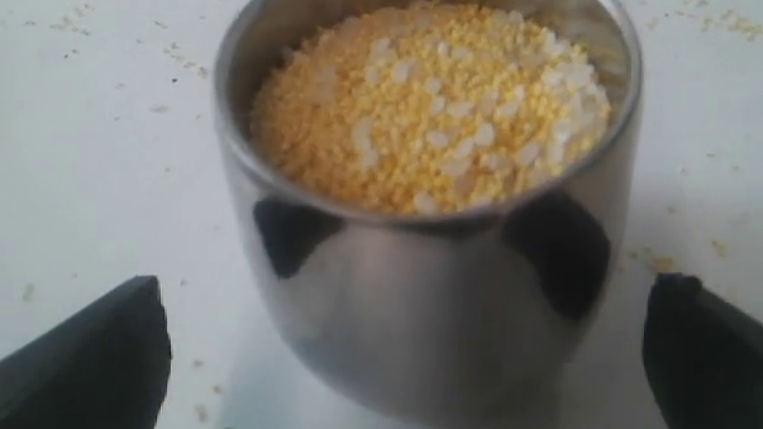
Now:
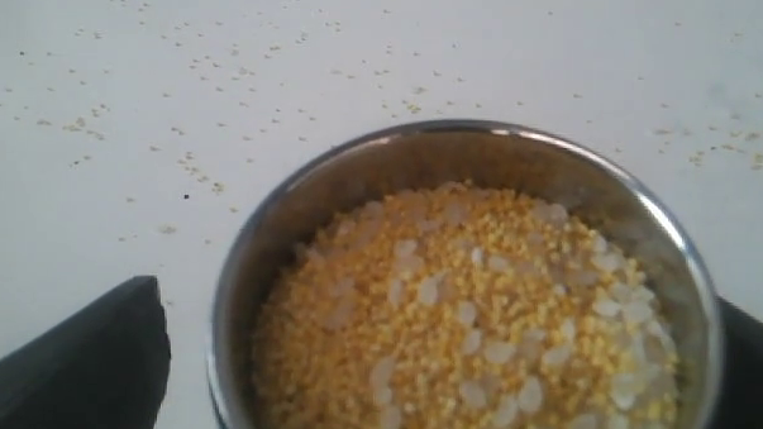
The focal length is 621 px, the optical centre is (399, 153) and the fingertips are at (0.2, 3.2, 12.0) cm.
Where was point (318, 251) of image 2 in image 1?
[303, 53]
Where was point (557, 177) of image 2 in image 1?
out of view
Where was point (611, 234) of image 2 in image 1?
[560, 32]
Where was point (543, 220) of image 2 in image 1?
[501, 23]
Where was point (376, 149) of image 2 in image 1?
out of view
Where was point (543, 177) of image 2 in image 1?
out of view
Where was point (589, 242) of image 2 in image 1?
[540, 37]
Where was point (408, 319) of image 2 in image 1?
[382, 93]
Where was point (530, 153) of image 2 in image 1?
out of view
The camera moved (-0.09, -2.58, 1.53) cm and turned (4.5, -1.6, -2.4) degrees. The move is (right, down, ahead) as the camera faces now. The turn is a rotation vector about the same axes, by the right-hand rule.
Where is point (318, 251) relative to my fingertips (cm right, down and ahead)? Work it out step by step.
Same point in image 1: (303, 53)
Lens distortion: small
Corrected for the turn = (303, 53) rotated by (-4.5, 1.6, 2.4) degrees = (325, 99)
Parallax in y = 99 - 251 = -152 px
Pixels from centre = 99 - 153 = -54 px
Depth = (focal length * move down - pixels from centre * move ahead) / parallax = (621 * (-2.58) - (-54) * 1.53) / (-152) = (-1602.18 - (-82.62)) / (-152) = -1519.56 / (-152) = 10.0 cm
Right of the camera = (x - centre x) * depth / focal length = (318 - 399) * 10.0 / 621 = -1.3 cm
Down from the camera = (y - centre y) * depth / focal length = (251 - 153) * 10.0 / 621 = 1.6 cm
Offset = (right, down, depth) - fingertips = (-1.3, 1.6, 10.0) - (0.2, 3.2, 12.0) = (-1.5, -1.6, -2.0) cm
Between the fingers? no
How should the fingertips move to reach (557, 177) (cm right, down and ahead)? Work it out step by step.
Same point in image 1: out of view, so can't triangulate
Estimated depth ~ 10.5 cm
Right of the camera = (x - centre x) * depth / focal length = (557 - 399) * 10.5 / 621 = 2.7 cm
Down from the camera = (y - centre y) * depth / focal length = (177 - 153) * 10.5 / 621 = 0.4 cm
Offset = (right, down, depth) - fingertips = (2.7, 0.4, 10.5) - (0.2, 3.2, 12.0) = (2.5, -2.8, -1.5) cm
Between the fingers? no
